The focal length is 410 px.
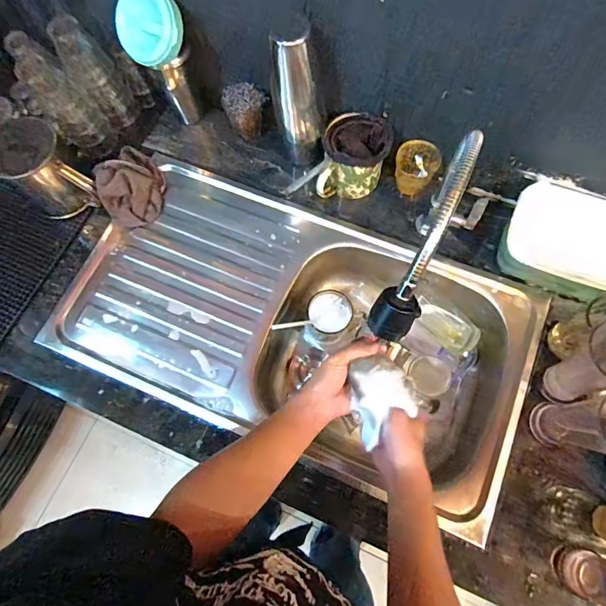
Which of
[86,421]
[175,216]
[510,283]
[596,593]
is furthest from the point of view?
[86,421]

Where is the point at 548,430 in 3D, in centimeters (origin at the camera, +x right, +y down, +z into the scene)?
(34.9, 18.2, 57.0)

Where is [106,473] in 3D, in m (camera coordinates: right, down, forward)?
(-0.662, 0.574, 1.370)

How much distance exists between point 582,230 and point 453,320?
0.233 metres

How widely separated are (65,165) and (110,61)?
0.196 metres

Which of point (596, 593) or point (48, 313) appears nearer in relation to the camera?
point (596, 593)

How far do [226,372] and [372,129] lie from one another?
0.465 metres

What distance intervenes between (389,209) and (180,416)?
50.1 cm

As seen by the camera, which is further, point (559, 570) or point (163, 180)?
point (163, 180)

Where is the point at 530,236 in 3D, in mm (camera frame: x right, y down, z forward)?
(347, -101, 620)

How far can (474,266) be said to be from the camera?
2.259 ft

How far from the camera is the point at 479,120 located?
60.1cm

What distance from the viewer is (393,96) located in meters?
0.640

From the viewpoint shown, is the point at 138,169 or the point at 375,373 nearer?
the point at 375,373

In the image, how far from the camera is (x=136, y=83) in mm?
770

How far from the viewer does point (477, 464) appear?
59.6 cm

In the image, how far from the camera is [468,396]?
71.1 centimetres

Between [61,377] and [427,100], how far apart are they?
724 mm

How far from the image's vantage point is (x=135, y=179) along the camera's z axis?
70.4cm

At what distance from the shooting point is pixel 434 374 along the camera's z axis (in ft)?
2.227

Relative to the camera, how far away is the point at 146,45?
2.170 ft

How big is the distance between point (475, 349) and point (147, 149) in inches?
28.33

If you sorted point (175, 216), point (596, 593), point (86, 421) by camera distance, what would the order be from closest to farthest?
point (596, 593), point (175, 216), point (86, 421)
